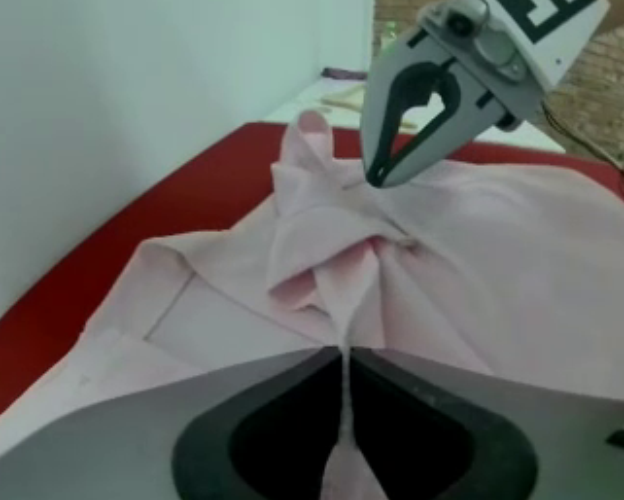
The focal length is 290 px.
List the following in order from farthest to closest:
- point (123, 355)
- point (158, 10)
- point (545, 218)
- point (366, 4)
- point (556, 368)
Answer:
point (366, 4), point (158, 10), point (545, 218), point (123, 355), point (556, 368)

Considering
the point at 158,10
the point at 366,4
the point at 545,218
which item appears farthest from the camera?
the point at 366,4

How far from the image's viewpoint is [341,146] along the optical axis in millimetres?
438

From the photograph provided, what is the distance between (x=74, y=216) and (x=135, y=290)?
0.137 meters

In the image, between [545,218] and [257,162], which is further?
[257,162]

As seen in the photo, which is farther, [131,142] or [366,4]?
[366,4]

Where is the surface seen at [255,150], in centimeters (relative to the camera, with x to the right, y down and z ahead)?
(-8.9, -15.2, 43.7)

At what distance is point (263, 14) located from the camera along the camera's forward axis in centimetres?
52.6

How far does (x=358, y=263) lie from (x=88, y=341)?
192 mm

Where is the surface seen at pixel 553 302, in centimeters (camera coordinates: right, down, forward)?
(17.6, 4.5, 17.9)

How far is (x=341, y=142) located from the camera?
17.75 inches

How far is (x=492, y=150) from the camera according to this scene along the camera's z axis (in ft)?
1.411

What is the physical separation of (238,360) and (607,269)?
0.309 meters

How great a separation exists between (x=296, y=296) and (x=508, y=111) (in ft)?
0.618

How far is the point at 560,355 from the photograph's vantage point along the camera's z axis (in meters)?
0.148

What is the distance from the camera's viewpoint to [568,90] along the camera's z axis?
1.010 metres

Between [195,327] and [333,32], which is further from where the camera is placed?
[333,32]

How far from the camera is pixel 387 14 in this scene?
1058 mm

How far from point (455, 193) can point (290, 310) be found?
0.199 m

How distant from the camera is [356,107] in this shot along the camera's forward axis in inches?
23.56

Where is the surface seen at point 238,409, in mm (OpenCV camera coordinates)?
(-19, 41, 72)

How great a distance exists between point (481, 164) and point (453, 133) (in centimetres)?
28.1

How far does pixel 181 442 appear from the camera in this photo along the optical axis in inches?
2.32
